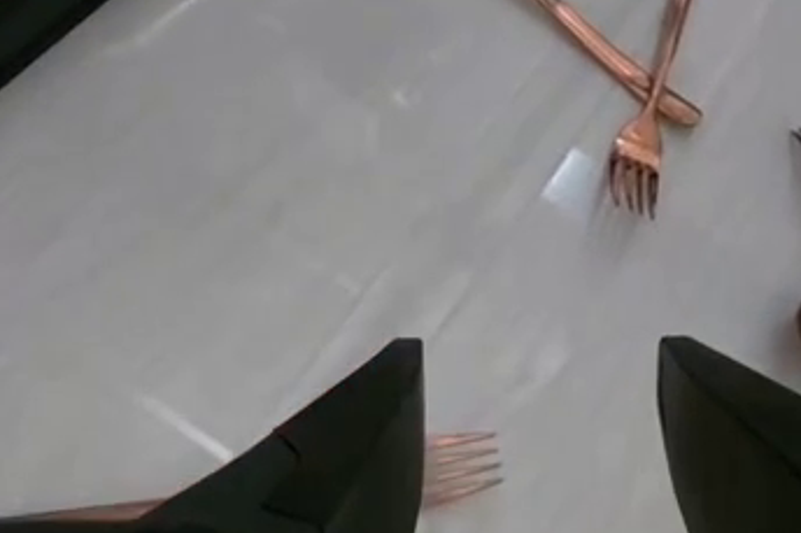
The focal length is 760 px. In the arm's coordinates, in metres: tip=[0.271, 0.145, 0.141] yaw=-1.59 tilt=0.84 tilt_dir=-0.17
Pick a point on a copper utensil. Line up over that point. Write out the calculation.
Copper utensil: pixel (462, 464)
Going straight down, the gripper lands at: (435, 519)
Offset right in the image ~ 0.008 m
Offset up in the image ~ 0.017 m
Image right, in the arm's axes = (cos(yaw), sin(yaw)) = (cos(-1.59), sin(-1.59)) = (-0.019, -1.000)
Image up, in the arm's axes = (-sin(yaw), cos(yaw)) = (1.000, -0.019)
Move = offset right * image right + offset up * image up = 0.008 * (-0.019, -1.000) + 0.017 * (1.000, -0.019) = (0.017, -0.008) m
New position = tip + move = (0.271, 0.145) + (0.017, -0.008) = (0.288, 0.137) m
Distance to move = sqrt(0.017**2 + (-0.008)**2) = 0.019 m
Lined up to begin with (within 0.02 m)? 0.019 < 0.02, so yes
